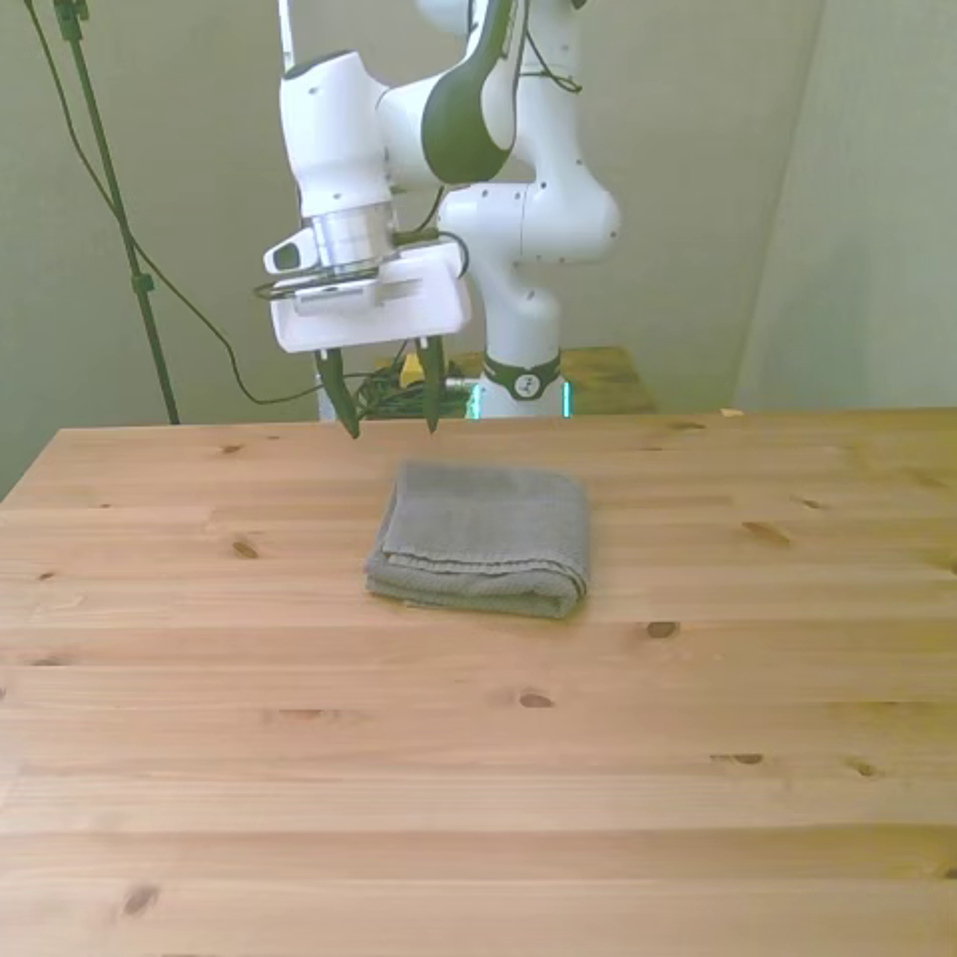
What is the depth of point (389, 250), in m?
0.728
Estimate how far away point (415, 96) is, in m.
0.710
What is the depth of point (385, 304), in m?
0.745
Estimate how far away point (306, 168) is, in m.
0.696
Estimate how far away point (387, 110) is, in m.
0.728
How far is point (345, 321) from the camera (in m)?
0.767
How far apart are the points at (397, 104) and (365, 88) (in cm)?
4.0
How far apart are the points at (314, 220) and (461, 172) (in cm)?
14.0
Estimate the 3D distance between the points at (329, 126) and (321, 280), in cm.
13.8
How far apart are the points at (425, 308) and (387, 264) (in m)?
0.053
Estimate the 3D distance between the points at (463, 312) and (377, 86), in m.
0.227
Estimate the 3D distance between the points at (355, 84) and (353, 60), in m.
0.023
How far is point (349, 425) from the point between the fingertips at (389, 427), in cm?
4.2
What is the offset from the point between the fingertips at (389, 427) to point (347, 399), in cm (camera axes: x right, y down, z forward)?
-4.4, -2.9, 0.3
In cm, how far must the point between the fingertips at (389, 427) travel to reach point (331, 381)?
7.5
